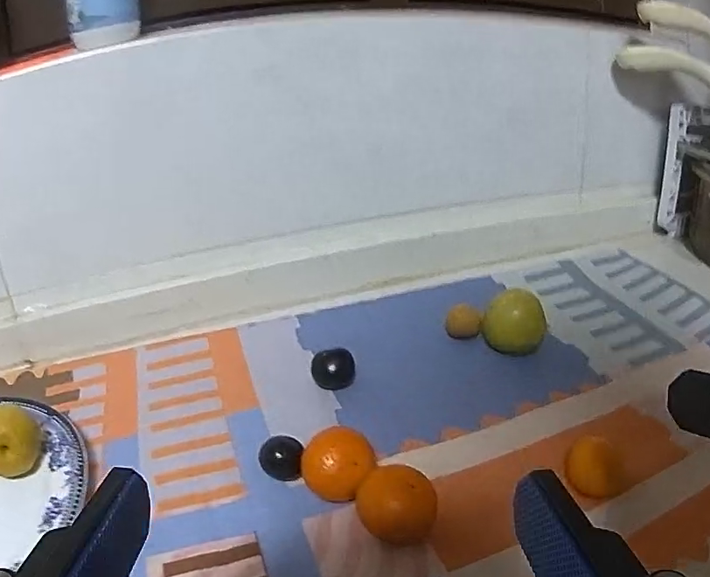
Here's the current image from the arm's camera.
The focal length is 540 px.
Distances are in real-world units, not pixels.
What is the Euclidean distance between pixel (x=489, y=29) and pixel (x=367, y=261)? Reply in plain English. Approximately 251 mm.
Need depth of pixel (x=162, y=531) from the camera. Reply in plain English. Maybe 260 mm.
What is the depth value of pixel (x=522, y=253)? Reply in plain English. Depth: 550 mm.
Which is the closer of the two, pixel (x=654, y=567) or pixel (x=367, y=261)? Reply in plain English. Pixel (x=654, y=567) is the nearer one.
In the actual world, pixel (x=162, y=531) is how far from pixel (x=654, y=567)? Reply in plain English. That's roughly 265 mm.
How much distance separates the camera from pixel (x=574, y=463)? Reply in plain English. Roughly 270 mm from the viewpoint.
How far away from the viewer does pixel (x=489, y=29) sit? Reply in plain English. I'd say 451 mm.
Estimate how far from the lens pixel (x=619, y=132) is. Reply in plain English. 554 mm.
